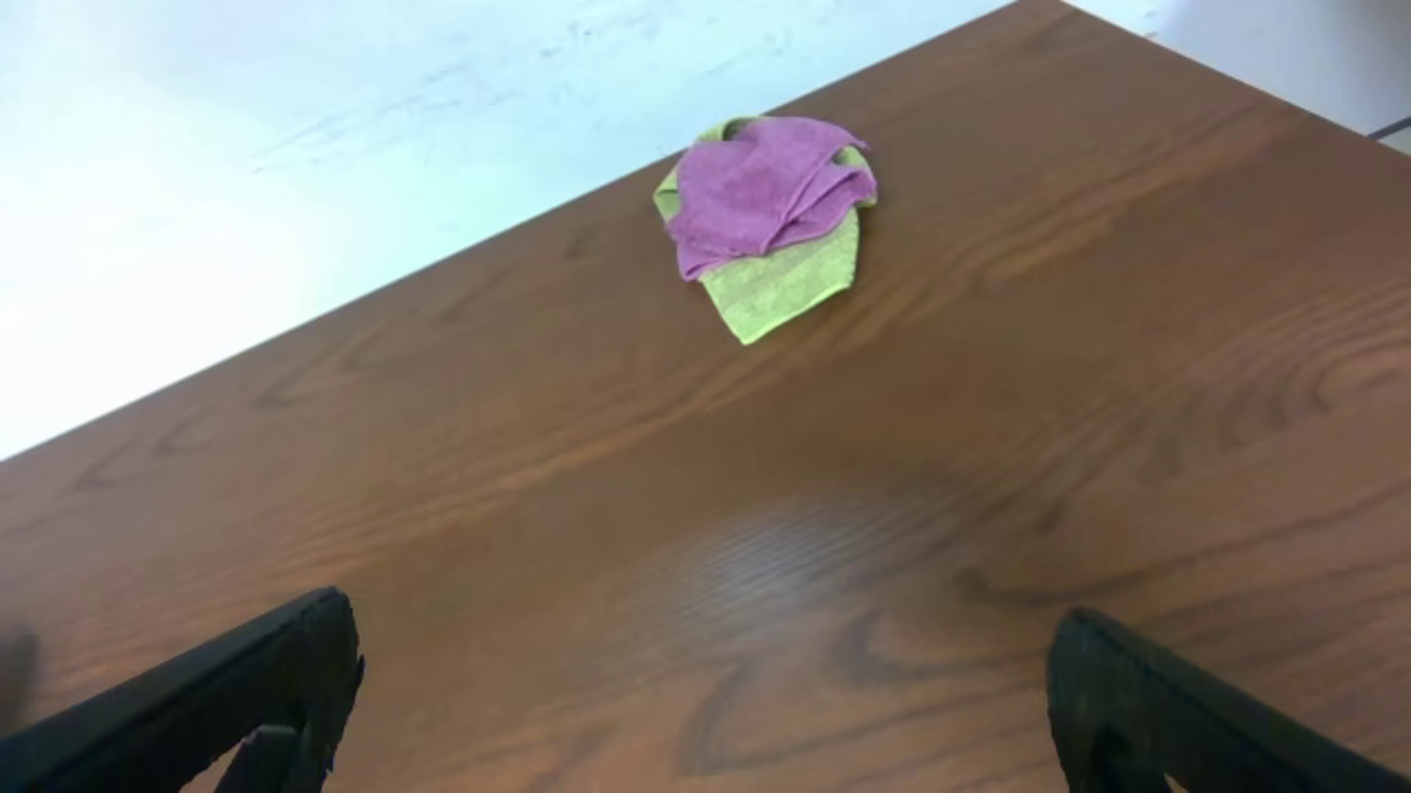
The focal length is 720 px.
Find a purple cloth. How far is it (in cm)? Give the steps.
Location: (766, 188)
Edge pixels: (672, 218), (835, 163)
Apparent size = √((835 − 672)² + (218 − 163)²) = 172 px
True size ≈ 14.7 cm
Distance = focal length × true size / apparent size = 720 × 14.7 / 172 = 61.5 cm
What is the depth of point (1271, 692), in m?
0.311
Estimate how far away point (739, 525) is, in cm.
44.5
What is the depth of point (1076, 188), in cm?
54.2
